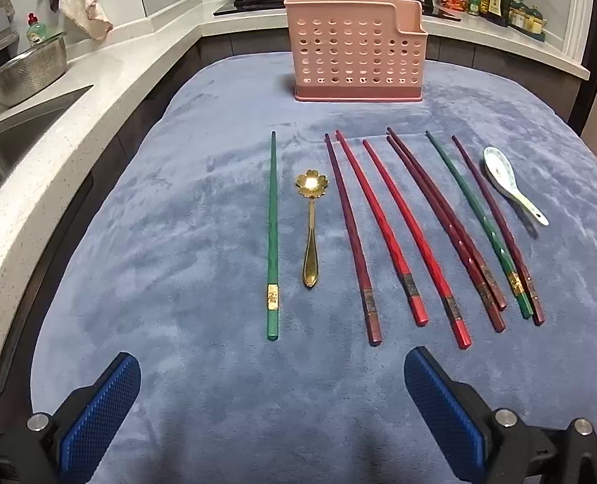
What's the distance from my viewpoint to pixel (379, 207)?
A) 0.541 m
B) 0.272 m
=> B
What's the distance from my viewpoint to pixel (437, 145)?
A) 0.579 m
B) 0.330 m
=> B
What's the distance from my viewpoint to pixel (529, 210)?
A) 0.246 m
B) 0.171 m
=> A
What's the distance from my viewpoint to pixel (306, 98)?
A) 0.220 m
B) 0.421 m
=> B
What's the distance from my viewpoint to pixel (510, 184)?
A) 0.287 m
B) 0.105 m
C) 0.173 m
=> A
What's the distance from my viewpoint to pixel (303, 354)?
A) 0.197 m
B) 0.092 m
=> A
